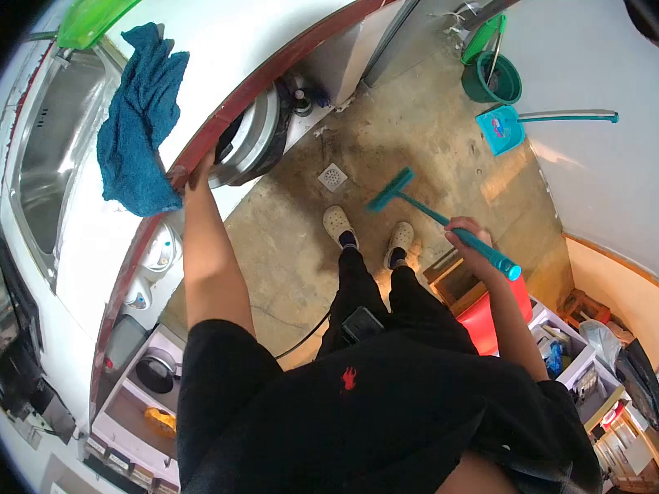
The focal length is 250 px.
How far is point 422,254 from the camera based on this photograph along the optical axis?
4.168 feet

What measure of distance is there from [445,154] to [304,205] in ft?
2.444

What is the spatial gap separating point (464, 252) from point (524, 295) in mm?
701

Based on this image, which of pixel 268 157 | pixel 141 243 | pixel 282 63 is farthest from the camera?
pixel 268 157

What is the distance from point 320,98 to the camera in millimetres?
916

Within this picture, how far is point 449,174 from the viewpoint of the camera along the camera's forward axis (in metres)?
1.134

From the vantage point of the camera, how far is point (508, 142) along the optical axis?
107.2 centimetres

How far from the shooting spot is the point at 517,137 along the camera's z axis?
1.056m

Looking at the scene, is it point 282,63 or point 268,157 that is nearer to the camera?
point 282,63

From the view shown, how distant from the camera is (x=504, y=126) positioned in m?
1.049

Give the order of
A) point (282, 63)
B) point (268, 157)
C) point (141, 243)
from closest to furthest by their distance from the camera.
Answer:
point (282, 63)
point (141, 243)
point (268, 157)

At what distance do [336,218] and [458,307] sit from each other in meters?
0.660

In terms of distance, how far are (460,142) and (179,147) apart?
128.2cm

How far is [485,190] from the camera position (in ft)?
3.855

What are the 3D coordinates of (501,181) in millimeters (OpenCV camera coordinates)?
(983, -397, 1179)

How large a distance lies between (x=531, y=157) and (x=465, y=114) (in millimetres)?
584

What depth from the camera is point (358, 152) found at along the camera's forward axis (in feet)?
3.633

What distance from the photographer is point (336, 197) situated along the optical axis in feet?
3.764

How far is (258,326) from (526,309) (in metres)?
1.382

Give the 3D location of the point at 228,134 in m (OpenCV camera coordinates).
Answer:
(-0.215, -0.239, 0.463)

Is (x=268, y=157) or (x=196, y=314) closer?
(x=196, y=314)

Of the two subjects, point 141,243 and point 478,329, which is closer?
point 141,243

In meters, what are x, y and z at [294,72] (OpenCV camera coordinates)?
(-0.174, -0.823, 0.976)
